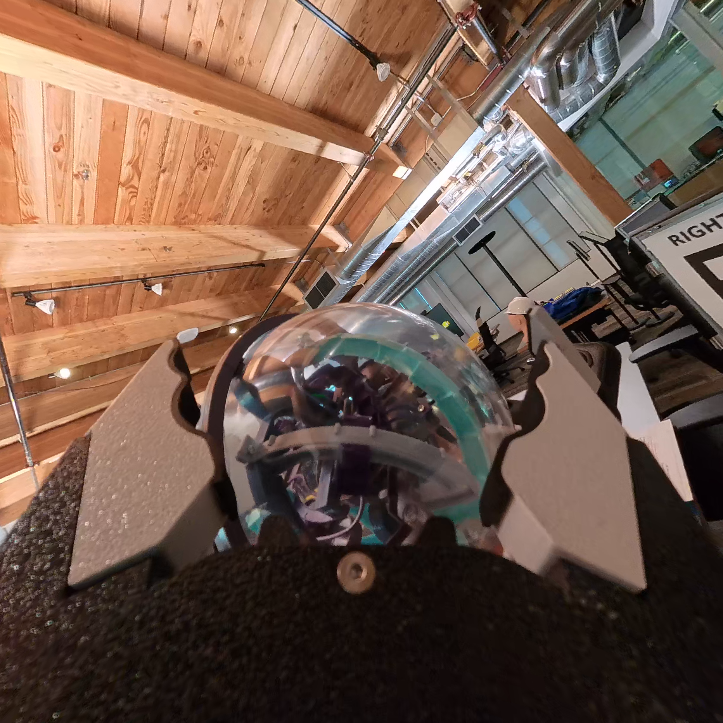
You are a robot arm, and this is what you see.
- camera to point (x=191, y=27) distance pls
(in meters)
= 1.710
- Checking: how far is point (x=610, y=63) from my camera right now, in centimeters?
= 328.9
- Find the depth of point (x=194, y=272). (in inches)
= 134.2
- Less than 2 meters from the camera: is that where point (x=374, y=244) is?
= no
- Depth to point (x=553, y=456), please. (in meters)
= 0.075
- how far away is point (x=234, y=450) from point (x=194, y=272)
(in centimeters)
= 388.2
